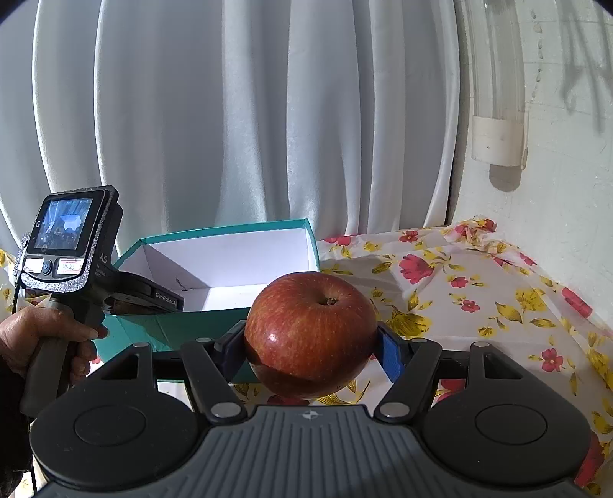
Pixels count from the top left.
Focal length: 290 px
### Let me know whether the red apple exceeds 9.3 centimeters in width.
No

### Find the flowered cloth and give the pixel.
(479, 291)

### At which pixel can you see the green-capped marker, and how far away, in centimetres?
Not in frame

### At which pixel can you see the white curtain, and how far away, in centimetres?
(249, 115), 43.0 centimeters

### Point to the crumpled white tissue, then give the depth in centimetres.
Crumpled white tissue not found

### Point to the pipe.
(498, 146)

